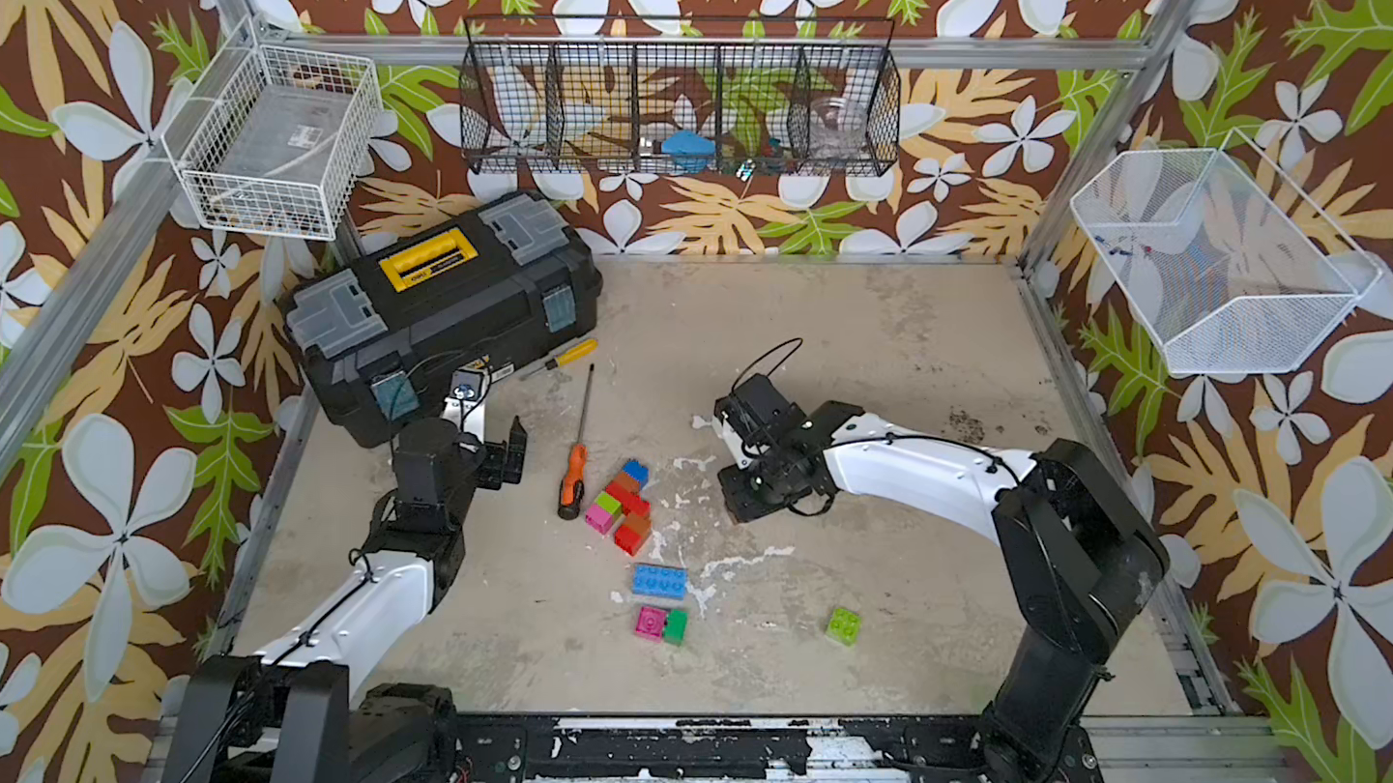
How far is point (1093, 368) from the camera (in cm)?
111.0
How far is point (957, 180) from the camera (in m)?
1.146
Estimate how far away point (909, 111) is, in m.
1.042
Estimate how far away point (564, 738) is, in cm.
77.8
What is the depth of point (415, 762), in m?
0.623
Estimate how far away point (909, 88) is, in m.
1.014
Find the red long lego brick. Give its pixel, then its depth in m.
(630, 501), 0.923 m
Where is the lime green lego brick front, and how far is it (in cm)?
(845, 626), 83.7 cm
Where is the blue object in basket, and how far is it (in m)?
(690, 151), 0.962 m
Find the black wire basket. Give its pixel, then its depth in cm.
(682, 97), 102.1 cm
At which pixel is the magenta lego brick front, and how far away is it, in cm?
(650, 623), 83.5 cm
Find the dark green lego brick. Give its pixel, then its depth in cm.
(675, 625), 82.8 cm
